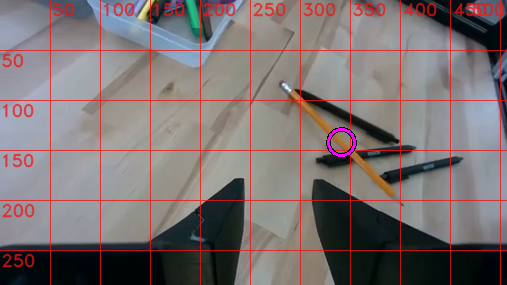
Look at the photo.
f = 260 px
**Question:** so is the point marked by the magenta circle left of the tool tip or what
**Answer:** no

